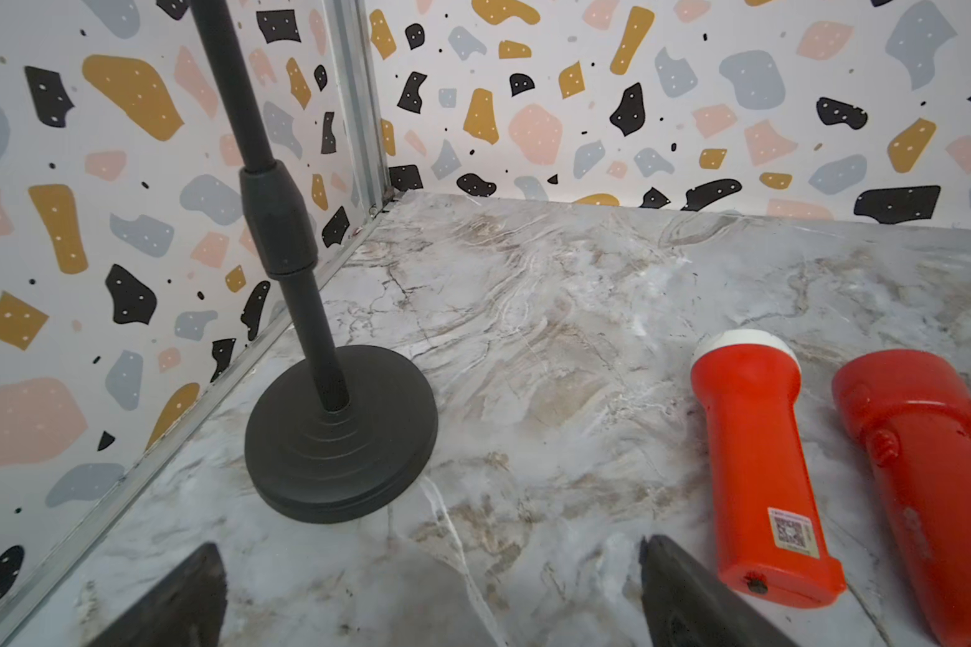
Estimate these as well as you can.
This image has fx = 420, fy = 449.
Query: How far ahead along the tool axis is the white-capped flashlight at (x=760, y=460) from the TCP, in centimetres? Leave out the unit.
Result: 7.4
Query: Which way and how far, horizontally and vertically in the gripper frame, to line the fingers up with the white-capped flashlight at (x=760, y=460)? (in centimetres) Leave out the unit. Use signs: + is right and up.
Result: 14.2, -4.2
